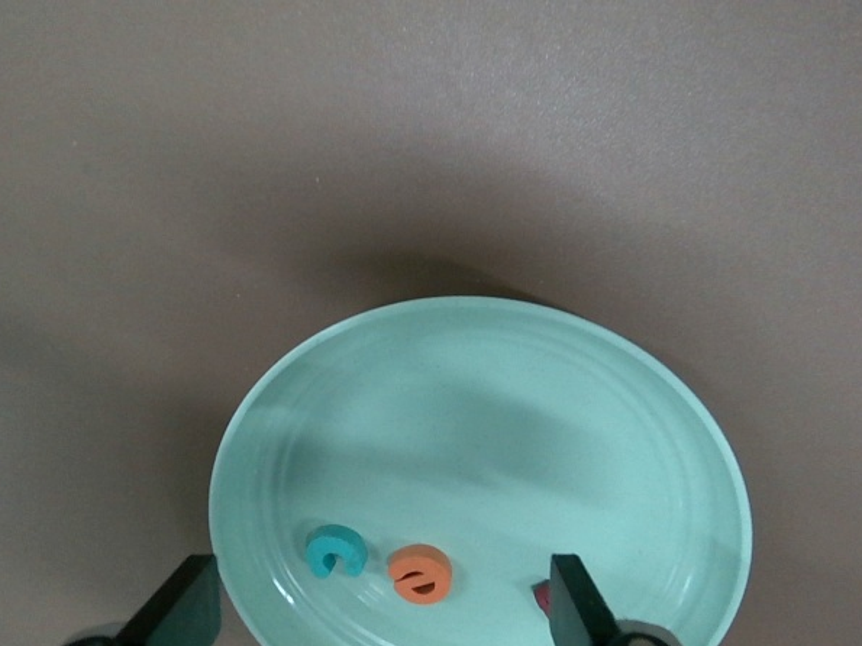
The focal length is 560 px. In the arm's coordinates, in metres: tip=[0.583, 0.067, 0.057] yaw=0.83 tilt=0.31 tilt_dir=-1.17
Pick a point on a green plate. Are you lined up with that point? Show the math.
Green plate: pixel (499, 433)
Spot straight below the gripper: (415, 455)
Error right in the image ≈ 0.032 m
Error up in the image ≈ 0.011 m
Image right, in the arm's axes = (cos(yaw), sin(yaw)) = (cos(0.83), sin(0.83)) = (0.675, 0.738)
Image up, in the arm's axes = (-sin(yaw), cos(yaw)) = (-0.738, 0.675)
Move = error right * image right + error up * image up = 0.032 * (0.675, 0.738) + 0.011 * (-0.738, 0.675) = (0.013, 0.031) m
Goal = tip + move = (0.583, 0.067) + (0.013, 0.031) = (0.596, 0.098) m
Length of the move = sqrt(0.013^2 + 0.031^2) = 0.034 m
Lined up (within 0.02 m)? 0.034 >= 0.02, so no
